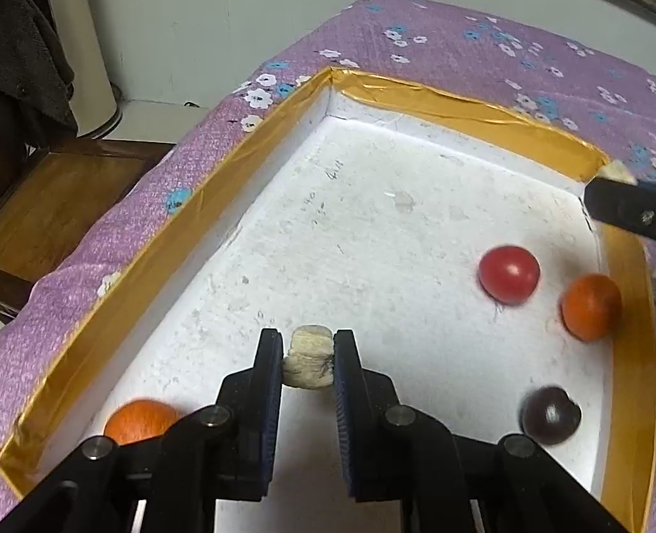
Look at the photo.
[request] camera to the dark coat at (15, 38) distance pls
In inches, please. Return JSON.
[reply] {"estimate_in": 19.2}
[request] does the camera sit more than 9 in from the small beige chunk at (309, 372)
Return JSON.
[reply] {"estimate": false}
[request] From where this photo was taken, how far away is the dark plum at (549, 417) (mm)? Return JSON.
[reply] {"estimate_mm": 133}
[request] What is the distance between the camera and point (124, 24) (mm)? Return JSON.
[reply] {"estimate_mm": 1339}
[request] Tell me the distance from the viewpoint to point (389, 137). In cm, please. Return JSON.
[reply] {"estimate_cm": 26.6}
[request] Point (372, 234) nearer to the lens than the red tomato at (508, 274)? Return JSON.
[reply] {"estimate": false}
